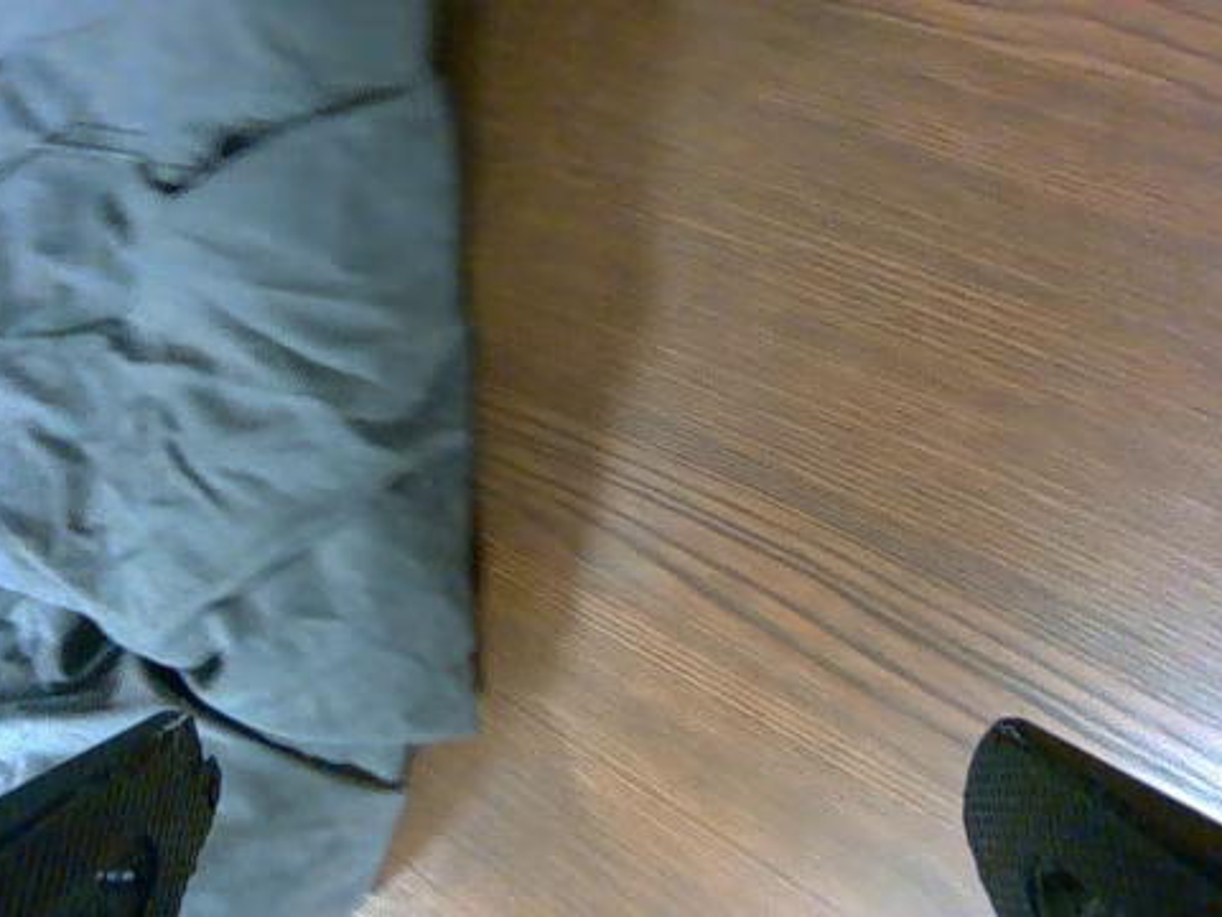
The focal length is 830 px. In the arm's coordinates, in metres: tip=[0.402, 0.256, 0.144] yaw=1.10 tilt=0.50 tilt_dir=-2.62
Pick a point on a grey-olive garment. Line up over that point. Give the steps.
Grey-olive garment: pixel (169, 334)
Going straight down, the gripper lands at: (819, 502)
Gap right in the picture ≈ -0.182 m
Gap up in the picture ≈ 0.044 m
Picture right, in the arm's axes = (cos(yaw), sin(yaw)) = (cos(1.10), sin(1.10)) = (0.454, 0.891)
Picture up, in the arm's axes = (-sin(yaw), cos(yaw)) = (-0.891, 0.454)
Move = gap right × picture right + gap up × picture up = -0.182 × (0.454, 0.891) + 0.044 × (-0.891, 0.454) = (-0.122, -0.142) m
New position = tip + move = (0.402, 0.256) + (-0.122, -0.142) = (0.280, 0.114) m
Distance to move = √((-0.122)² + (-0.142)²) = 0.187 m
Already lined up (within 0.02 m)? 0.187 ≥ 0.02, so no
